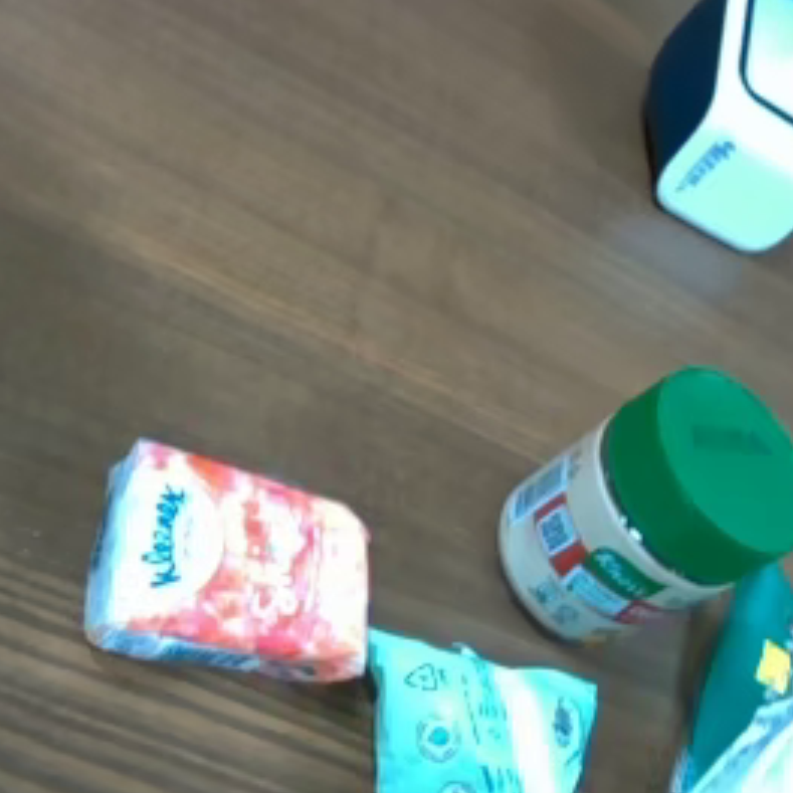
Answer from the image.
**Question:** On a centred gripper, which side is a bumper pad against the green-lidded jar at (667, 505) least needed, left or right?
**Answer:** Left

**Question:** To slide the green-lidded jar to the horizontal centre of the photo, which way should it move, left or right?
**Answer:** Left

